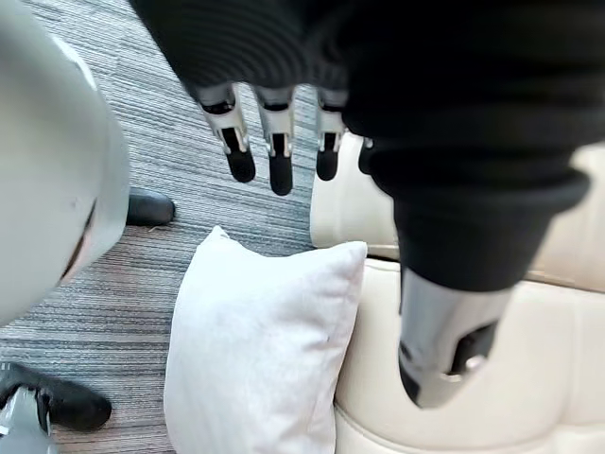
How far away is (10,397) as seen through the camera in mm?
427

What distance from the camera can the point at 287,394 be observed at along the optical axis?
0.940 ft

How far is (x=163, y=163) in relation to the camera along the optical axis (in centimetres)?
53.9

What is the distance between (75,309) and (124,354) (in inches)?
4.40

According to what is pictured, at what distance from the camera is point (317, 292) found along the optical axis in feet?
0.954

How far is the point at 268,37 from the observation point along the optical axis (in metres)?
0.061

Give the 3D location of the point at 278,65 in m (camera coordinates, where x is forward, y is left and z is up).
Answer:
(0.069, 0.008, 0.041)

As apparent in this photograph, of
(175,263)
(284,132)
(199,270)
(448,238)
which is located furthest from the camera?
(175,263)

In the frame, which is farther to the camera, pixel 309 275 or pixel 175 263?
pixel 175 263

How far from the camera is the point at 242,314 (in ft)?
1.028

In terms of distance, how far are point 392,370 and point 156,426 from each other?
47.9cm

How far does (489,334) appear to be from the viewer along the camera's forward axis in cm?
7.4

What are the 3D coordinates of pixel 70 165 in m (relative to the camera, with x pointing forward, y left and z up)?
(0.188, 0.160, 0.047)

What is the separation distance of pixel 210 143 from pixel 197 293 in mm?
324

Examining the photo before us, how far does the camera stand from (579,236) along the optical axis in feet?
1.273

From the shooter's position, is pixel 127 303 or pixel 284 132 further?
pixel 127 303

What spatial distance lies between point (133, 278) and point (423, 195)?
579 mm

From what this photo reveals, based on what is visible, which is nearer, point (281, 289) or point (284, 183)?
point (284, 183)

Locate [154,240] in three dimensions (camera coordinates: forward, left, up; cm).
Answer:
(53.5, 29.4, -0.8)

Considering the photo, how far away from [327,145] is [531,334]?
0.357m

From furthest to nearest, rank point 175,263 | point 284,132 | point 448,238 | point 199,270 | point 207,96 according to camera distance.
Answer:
point 175,263 → point 199,270 → point 284,132 → point 207,96 → point 448,238

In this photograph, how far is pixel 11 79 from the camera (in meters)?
0.143

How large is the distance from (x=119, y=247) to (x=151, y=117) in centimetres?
24.5
